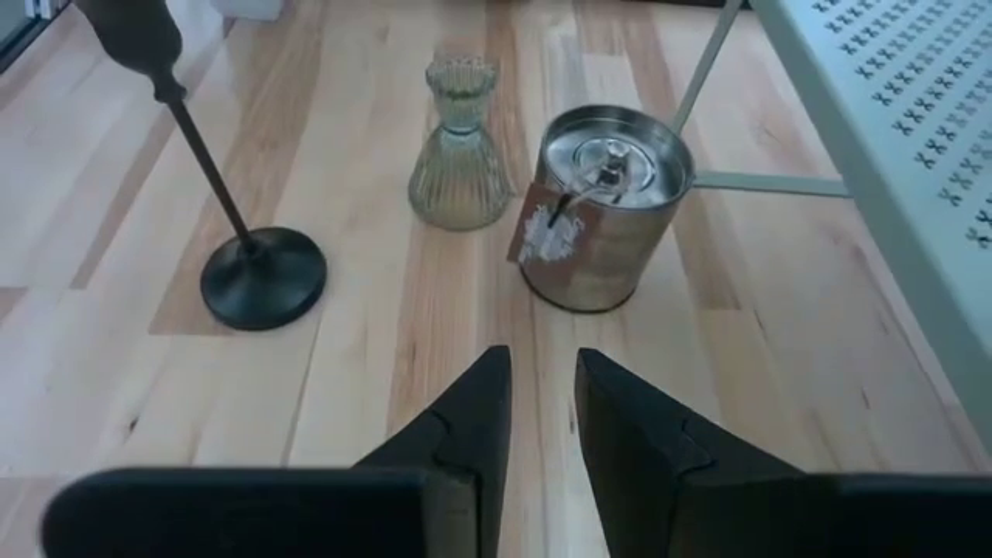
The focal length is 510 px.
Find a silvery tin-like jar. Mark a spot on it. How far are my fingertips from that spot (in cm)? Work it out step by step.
Where the fingertips would meet: pixel (547, 367), depth ≈ 10.9 cm
Silvery tin-like jar: pixel (602, 205), depth ≈ 22.5 cm
Forward = object depth - fingertip depth = 22.5 - 10.9 = 11.6 cm
Right of the fingertips ≈ 3.6 cm
Down from the fingertips ≈ -5.3 cm
Distance = √(forward² + right² + down²) = √(11.6² + 3.6² + (-5.3)²) = 13.3 cm
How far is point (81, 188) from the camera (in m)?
0.321
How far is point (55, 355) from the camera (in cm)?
25.7
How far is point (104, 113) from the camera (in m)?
0.362
